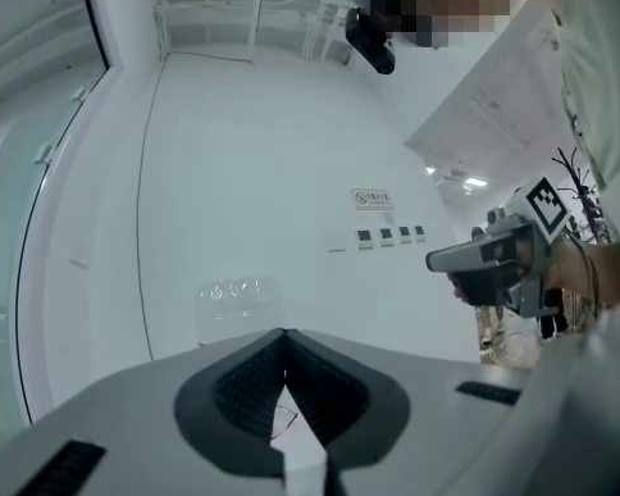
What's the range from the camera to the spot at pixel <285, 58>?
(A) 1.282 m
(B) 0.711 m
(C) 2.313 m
A
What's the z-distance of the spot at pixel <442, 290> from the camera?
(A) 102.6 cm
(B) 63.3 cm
A
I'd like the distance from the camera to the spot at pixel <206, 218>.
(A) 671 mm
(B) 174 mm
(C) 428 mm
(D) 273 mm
A
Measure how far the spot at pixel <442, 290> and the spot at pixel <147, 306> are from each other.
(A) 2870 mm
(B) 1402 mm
B
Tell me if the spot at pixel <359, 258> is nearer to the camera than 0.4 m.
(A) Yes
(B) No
B
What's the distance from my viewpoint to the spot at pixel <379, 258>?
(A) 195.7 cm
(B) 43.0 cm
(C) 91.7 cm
C
